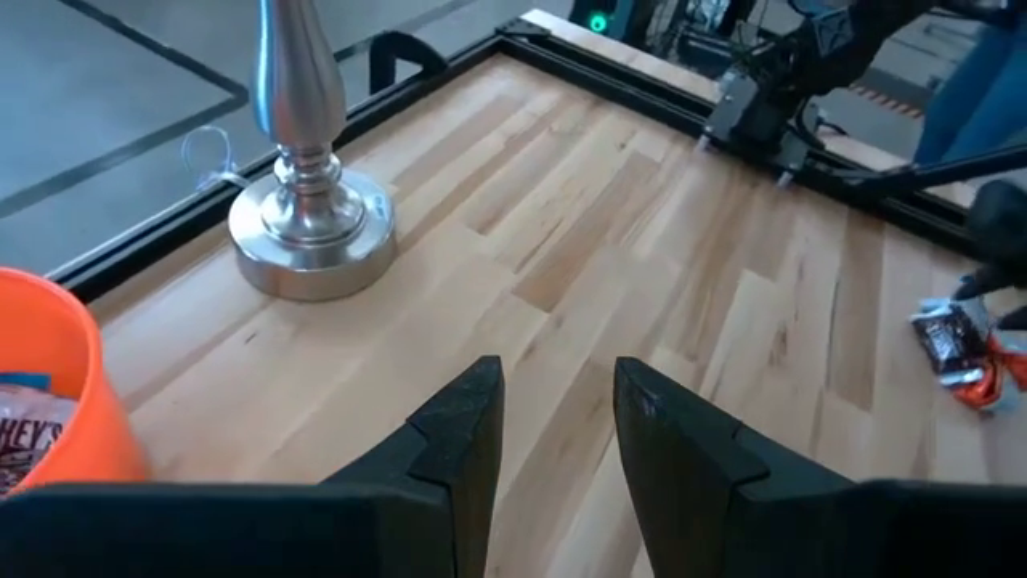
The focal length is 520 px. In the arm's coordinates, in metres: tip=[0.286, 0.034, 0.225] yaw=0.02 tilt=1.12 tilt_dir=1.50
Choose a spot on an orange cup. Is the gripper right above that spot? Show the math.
Orange cup: at (52, 344)
Where the gripper would land: below the image
Offset right in the image ≈ -0.227 m
Offset up in the image ≈ 0.104 m
Image right, in the arm's axes = (cos(yaw), sin(yaw)) = (cos(0.02), sin(0.02)) = (1.000, 0.020)
Image up, in the arm's axes = (-sin(yaw), cos(yaw)) = (-0.020, 1.000)
Move = offset right · image right + offset up · image up = -0.227 · (1.000, 0.020) + 0.104 · (-0.020, 1.000) = (-0.229, 0.099) m
Goal = tip + move = (0.286, 0.034) + (-0.229, 0.099) = (0.057, 0.133) m
Distance to move = √((-0.229)² + 0.099²) = 0.249 m
Lined up (within 0.02 m)? 0.249 ≥ 0.02, so no
